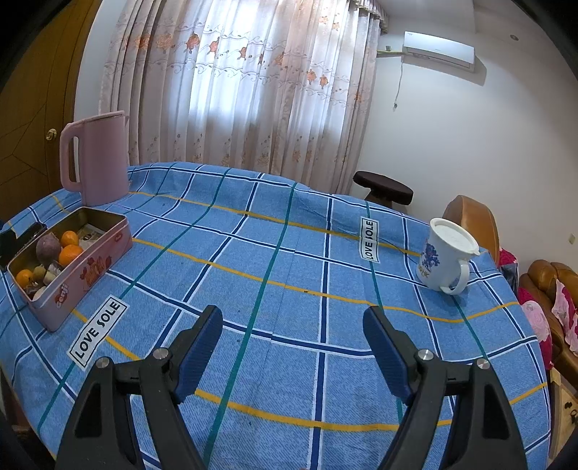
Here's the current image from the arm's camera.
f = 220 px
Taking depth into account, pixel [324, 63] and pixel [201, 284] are one hundred ninety-three centimetres apart.
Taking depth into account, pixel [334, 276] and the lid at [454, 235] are twenty-two centimetres apart.
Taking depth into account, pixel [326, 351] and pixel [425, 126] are two hundred fifty-two centimetres apart.
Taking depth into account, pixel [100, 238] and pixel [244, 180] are thirty-one centimetres apart.
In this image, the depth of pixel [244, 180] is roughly forty-four centimetres.
